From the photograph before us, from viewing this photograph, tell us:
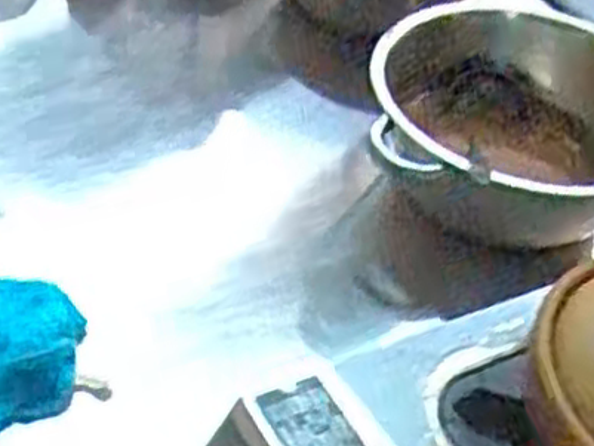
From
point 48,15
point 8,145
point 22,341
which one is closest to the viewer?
point 22,341

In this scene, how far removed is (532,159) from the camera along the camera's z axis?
0.844 m

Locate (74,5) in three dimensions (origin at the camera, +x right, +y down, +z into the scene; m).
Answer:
(-0.249, -0.244, 1.129)

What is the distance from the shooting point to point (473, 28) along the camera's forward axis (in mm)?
854

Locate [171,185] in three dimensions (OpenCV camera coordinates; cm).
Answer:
(-11.0, -3.2, 88.5)

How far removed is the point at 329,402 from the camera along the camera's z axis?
0.525 meters

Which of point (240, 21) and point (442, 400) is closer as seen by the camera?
point (442, 400)

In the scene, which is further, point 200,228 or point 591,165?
point 200,228

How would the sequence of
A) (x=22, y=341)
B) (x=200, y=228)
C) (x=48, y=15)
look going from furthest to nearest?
(x=48, y=15) > (x=200, y=228) > (x=22, y=341)

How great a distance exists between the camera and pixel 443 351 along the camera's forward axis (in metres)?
0.563

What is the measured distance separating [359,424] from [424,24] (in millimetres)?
433

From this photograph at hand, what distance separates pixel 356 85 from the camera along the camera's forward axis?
1020mm

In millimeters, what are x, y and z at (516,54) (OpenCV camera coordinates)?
(178, -137, 844)

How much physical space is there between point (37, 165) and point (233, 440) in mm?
399

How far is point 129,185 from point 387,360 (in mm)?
367

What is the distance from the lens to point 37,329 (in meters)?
0.651

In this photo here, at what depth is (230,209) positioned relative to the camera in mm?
910

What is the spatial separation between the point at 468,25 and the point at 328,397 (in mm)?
433

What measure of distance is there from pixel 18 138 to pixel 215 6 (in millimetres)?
386

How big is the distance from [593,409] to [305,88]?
0.615 metres

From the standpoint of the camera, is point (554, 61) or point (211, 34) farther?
point (211, 34)

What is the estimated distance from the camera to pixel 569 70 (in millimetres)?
834

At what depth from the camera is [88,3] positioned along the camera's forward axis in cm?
108.6
